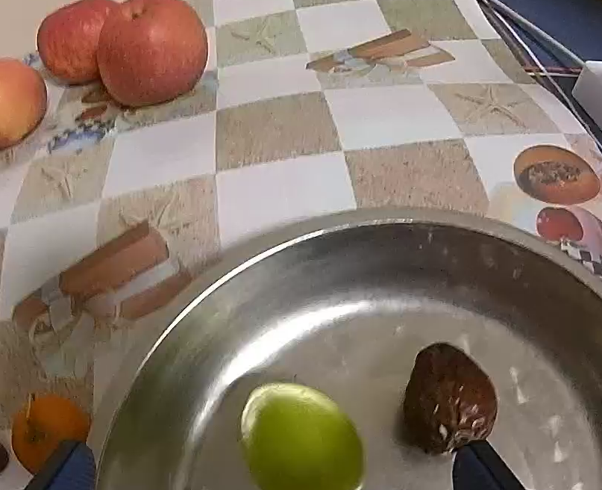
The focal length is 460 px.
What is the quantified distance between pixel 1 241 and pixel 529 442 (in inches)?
11.67

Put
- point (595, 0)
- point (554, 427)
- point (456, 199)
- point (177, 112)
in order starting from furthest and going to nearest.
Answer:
point (595, 0), point (177, 112), point (456, 199), point (554, 427)

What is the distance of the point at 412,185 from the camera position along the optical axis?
0.727 feet

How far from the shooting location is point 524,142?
0.23 metres

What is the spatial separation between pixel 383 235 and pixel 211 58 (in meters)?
0.22

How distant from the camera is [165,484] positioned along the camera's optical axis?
15.3cm

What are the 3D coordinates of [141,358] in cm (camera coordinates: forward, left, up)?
(15.8, 5.9, -4.1)

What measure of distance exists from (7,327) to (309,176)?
0.585ft

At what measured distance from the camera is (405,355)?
18.1 centimetres

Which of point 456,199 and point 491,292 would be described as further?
point 456,199

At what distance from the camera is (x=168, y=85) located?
0.27m

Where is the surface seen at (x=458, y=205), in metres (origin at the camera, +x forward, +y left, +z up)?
(0.214, -0.076, 0.021)

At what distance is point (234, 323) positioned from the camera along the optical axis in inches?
7.02

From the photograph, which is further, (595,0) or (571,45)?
(595,0)

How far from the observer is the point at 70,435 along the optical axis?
15.1 centimetres

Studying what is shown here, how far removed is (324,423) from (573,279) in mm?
114

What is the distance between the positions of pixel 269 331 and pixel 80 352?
94 millimetres

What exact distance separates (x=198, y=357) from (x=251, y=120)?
0.15 meters

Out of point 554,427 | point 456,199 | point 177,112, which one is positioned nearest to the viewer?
point 554,427

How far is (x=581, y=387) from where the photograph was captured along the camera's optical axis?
6.30 inches

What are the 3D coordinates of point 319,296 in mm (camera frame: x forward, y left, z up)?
(189, -8, -21)

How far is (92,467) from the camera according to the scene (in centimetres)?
9.2

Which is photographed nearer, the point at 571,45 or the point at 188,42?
the point at 188,42
